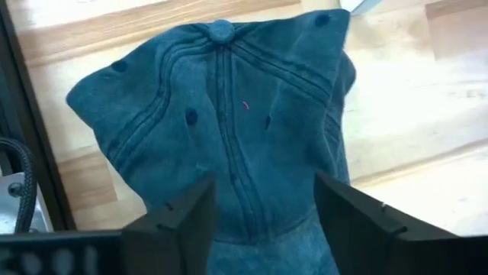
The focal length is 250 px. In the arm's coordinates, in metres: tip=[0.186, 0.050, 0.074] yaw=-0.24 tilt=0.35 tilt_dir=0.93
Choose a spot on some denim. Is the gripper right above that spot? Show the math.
Denim: pixel (217, 101)
Where the gripper would land: (254, 170)
Error right in the image ≈ -0.021 m
Error up in the image ≈ 0.042 m
Image right, in the arm's axes = (cos(yaw), sin(yaw)) = (cos(-0.24), sin(-0.24)) = (0.971, -0.238)
Image up, in the arm's axes = (-sin(yaw), cos(yaw)) = (0.238, 0.971)
Move = error right · image right + error up · image up = -0.021 · (0.971, -0.238) + 0.042 · (0.238, 0.971) = (-0.010, 0.046) m
New position = tip + move = (0.186, 0.050) + (-0.010, 0.046) = (0.176, 0.096) m
Length of the move = √((-0.010)² + 0.046²) = 0.047 m
Lined up (within 0.02 m)? 0.047 ≥ 0.02, so no
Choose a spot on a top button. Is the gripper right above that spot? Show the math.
Top button: pixel (223, 30)
Where the gripper would land: (254, 170)
Error right in the image ≈ -0.017 m
Error up in the image ≈ 0.092 m
Image right, in the arm's axes = (cos(yaw), sin(yaw)) = (cos(-0.24), sin(-0.24)) = (0.971, -0.238)
Image up, in the arm's axes = (-sin(yaw), cos(yaw)) = (0.238, 0.971)
Move = error right · image right + error up · image up = -0.017 · (0.971, -0.238) + 0.092 · (0.238, 0.971) = (0.005, 0.093) m
New position = tip + move = (0.186, 0.050) + (0.005, 0.093) = (0.191, 0.143) m
Length of the move = √(0.005² + 0.093²) = 0.093 m
Lined up (within 0.02 m)? 0.093 ≥ 0.02, so no
